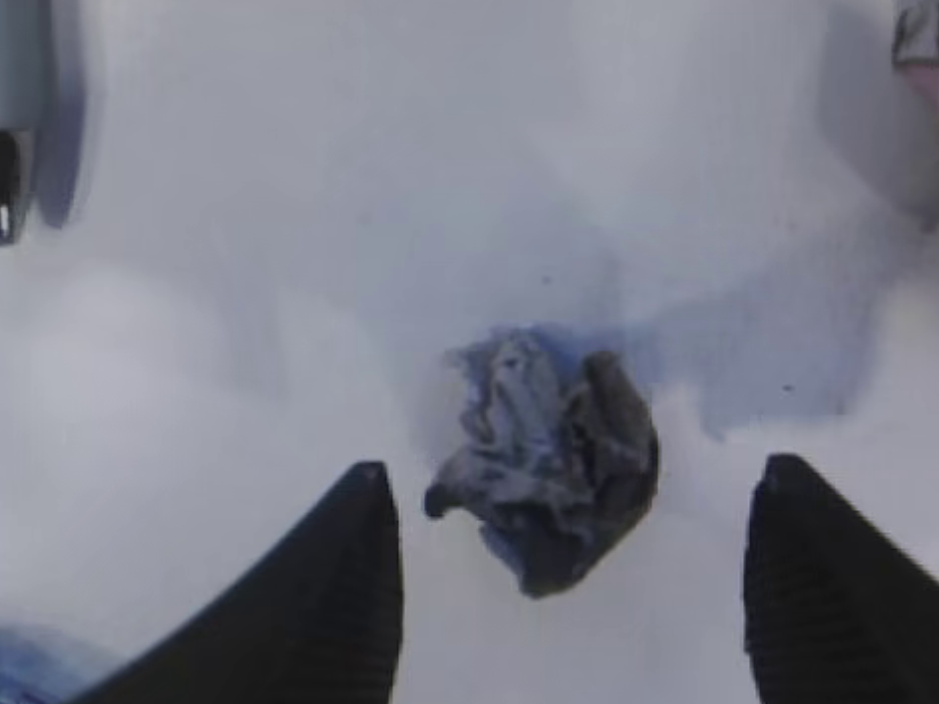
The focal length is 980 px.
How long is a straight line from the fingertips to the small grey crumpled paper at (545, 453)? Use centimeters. About 0.5 centimeters straight-line.
